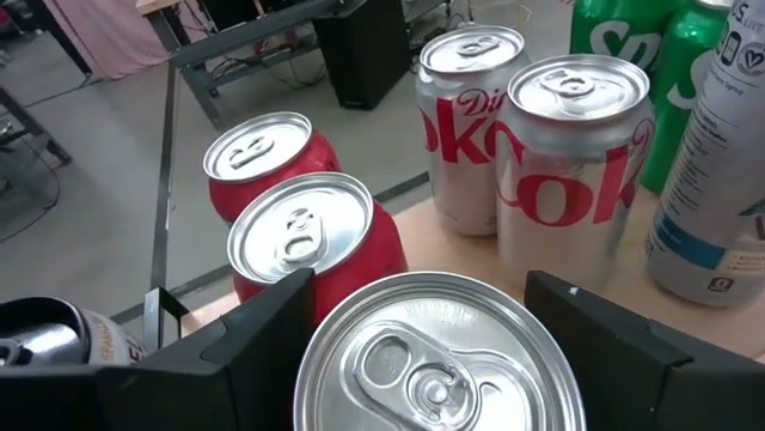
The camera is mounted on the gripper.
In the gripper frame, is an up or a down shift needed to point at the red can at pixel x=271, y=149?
In the tool frame, the vertical direction toward the red can at pixel x=271, y=149 is up.
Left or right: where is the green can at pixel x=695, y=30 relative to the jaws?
From what I can see, right.
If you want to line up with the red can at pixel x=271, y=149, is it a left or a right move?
I'm going with left.
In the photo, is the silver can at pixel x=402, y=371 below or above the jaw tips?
The silver can at pixel x=402, y=371 appears below the jaw tips in the photo.
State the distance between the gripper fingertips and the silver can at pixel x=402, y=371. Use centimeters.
Around 3.5 cm to the silver can at pixel x=402, y=371.
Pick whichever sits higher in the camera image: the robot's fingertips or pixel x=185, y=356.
The robot's fingertips are higher in the camera image.
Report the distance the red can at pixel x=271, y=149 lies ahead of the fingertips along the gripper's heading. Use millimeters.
80 mm forward.
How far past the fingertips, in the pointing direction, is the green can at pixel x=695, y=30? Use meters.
0.118 m ahead.
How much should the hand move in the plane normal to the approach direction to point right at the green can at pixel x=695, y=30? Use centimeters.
In the gripper's frame, pointing the fingers straight at the green can at pixel x=695, y=30 calls for a shift of 14.6 cm right and 7.9 cm up.
